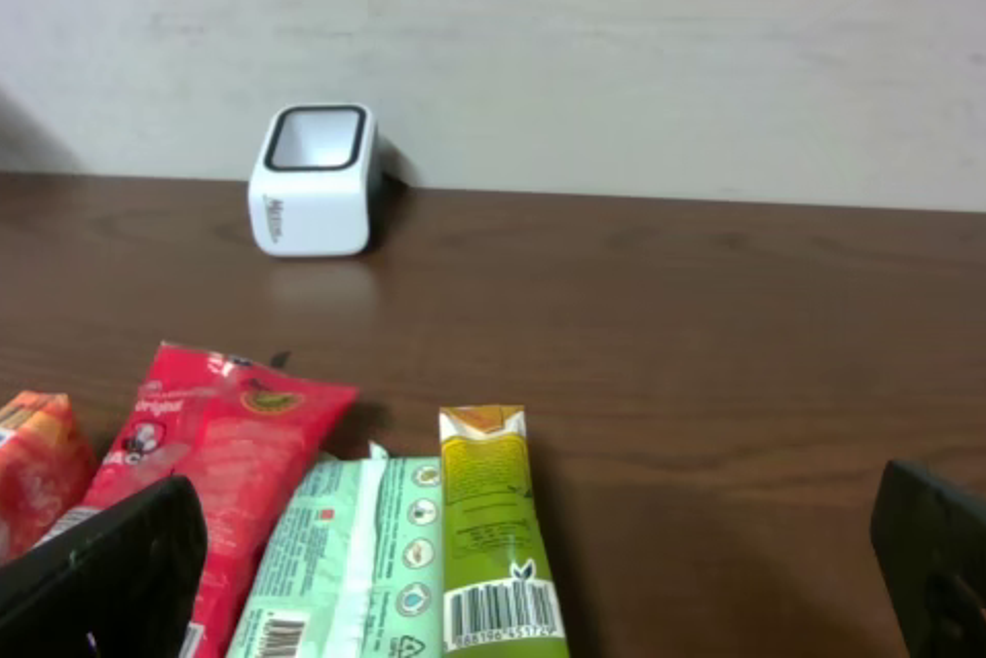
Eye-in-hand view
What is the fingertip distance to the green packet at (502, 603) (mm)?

Around 122 mm.

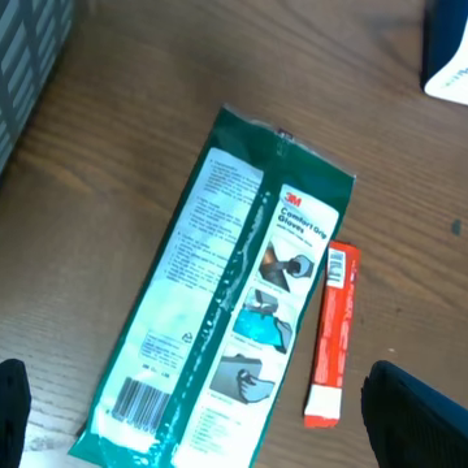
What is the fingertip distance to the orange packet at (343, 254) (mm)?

Around 310 mm.

